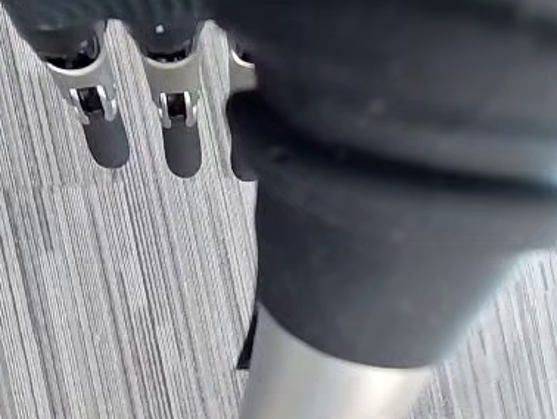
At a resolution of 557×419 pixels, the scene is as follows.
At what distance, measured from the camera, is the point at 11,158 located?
0.515m

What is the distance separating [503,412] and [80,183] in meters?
1.236

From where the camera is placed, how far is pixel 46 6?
0.089 m

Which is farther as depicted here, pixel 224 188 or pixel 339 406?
pixel 224 188

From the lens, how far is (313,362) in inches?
2.71

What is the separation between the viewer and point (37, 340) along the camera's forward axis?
0.495m

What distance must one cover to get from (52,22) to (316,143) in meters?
0.073

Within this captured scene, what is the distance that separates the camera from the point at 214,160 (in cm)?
72.0

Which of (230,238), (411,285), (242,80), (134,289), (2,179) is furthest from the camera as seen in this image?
(230,238)

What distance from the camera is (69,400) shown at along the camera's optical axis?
1.656 feet

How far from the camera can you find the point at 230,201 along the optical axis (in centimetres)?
72.7

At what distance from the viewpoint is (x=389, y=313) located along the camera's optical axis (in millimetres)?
63

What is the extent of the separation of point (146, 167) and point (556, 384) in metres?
1.498

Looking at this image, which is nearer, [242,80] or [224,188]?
[242,80]

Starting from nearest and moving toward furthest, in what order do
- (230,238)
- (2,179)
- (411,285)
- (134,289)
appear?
1. (411,285)
2. (2,179)
3. (134,289)
4. (230,238)

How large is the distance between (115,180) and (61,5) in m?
0.543

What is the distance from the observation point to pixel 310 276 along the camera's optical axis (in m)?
0.060

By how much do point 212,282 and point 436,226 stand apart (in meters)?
0.639

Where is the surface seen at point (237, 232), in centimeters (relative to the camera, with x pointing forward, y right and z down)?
(72.5, -6.7, 3.8)

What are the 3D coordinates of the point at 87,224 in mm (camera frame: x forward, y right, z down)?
(561, -249, 20)

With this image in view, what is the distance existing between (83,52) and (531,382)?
1.574 meters

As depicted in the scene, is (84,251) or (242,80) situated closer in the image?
(242,80)

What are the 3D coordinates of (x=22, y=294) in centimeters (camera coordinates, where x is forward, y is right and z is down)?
(49.5, -30.2, 9.9)
